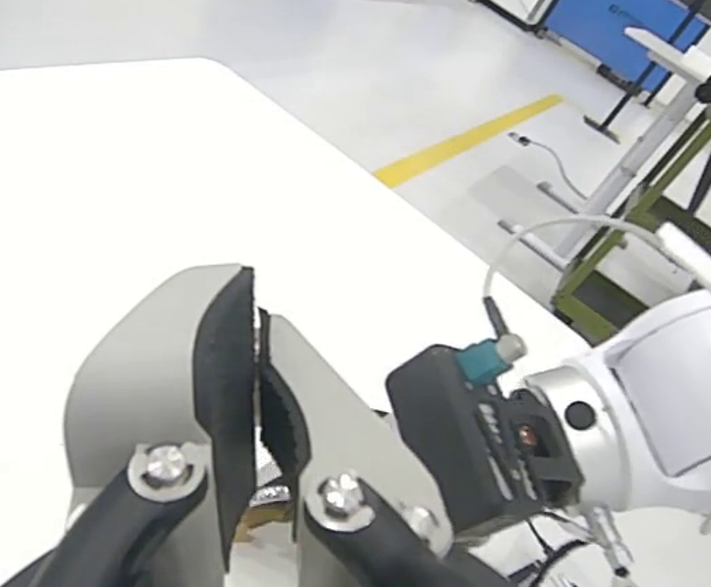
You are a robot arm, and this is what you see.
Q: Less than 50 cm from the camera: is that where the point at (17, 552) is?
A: Yep
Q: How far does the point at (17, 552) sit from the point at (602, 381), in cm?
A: 29.5
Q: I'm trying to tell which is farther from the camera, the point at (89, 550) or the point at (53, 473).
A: point at (53, 473)
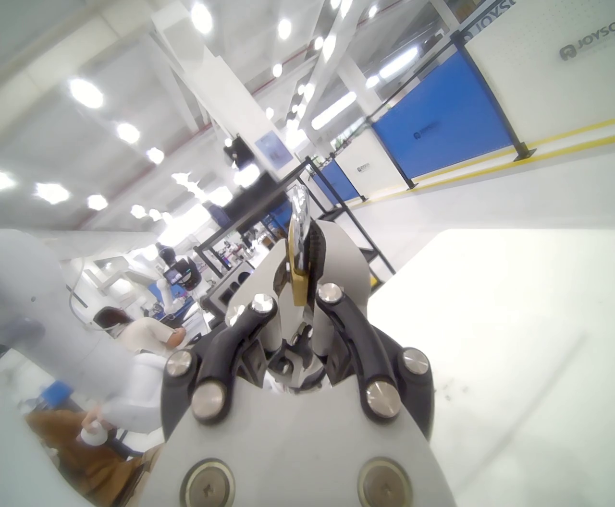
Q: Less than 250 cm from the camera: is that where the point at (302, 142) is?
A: Nope
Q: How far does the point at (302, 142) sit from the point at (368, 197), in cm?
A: 254.3
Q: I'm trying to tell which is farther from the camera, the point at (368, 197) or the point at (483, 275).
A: point at (368, 197)
